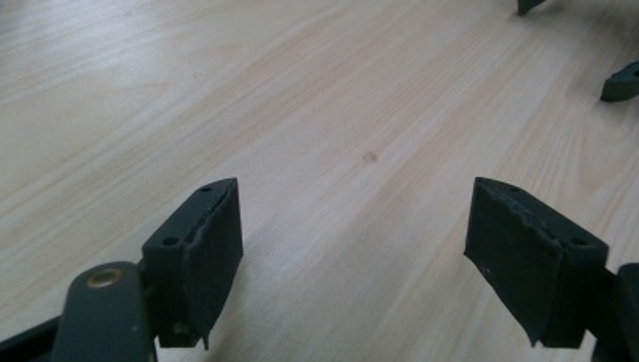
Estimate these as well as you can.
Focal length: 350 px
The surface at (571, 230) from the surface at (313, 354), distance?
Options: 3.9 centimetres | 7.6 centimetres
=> 7.6 centimetres
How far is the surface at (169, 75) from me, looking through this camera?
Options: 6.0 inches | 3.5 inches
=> 6.0 inches
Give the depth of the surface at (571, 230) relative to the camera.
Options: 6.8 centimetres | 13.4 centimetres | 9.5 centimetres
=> 6.8 centimetres
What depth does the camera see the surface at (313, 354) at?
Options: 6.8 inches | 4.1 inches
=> 4.1 inches
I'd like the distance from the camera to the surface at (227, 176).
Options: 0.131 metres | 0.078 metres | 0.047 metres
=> 0.131 metres
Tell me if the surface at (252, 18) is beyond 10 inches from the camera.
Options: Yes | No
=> No
